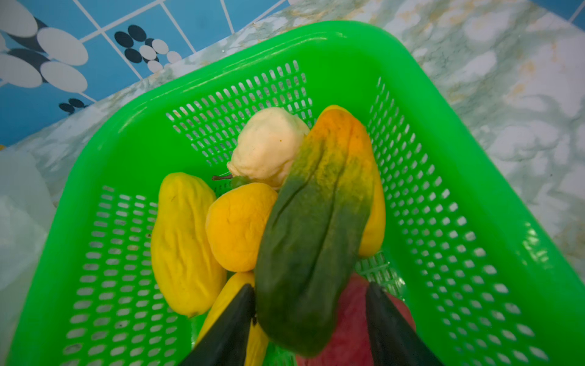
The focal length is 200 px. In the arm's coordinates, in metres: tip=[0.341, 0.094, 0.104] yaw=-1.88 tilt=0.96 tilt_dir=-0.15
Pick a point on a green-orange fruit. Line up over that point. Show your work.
Green-orange fruit: at (311, 239)
Spot straight below the gripper: (308, 293)
Gap right in the picture: about 0.003 m
Gap up in the picture: about 0.023 m
Picture right, in the arm's axes = (cos(yaw), sin(yaw)) = (cos(-1.88), sin(-1.88)) = (-0.304, -0.953)
Picture up, in the arm's axes = (-sin(yaw), cos(yaw)) = (0.953, -0.304)
Move = gap right * picture right + gap up * picture up = 0.003 * (-0.304, -0.953) + 0.023 * (0.953, -0.304) = (0.021, -0.010) m
New position = tip + move = (0.341, 0.094) + (0.021, -0.010) = (0.362, 0.084) m
Distance to move = sqrt(0.021^2 + (-0.010)^2) = 0.023 m
Already lined up (within 0.02 m)? 0.023 >= 0.02, so no
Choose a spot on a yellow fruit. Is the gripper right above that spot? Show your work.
Yellow fruit: at (238, 214)
Spot straight below the gripper: (308, 293)
Gap right in the picture: about -0.055 m
Gap up in the picture: about 0.047 m
Picture right, in the arm's axes = (cos(yaw), sin(yaw)) = (cos(-1.88), sin(-1.88)) = (-0.304, -0.953)
Picture up, in the arm's axes = (-sin(yaw), cos(yaw)) = (0.953, -0.304)
Move = gap right * picture right + gap up * picture up = -0.055 * (-0.304, -0.953) + 0.047 * (0.953, -0.304) = (0.062, 0.038) m
New position = tip + move = (0.341, 0.094) + (0.062, 0.038) = (0.403, 0.132) m
Distance to move = sqrt(0.062^2 + 0.038^2) = 0.073 m
Lined up (within 0.02 m)? 0.073 >= 0.02, so no
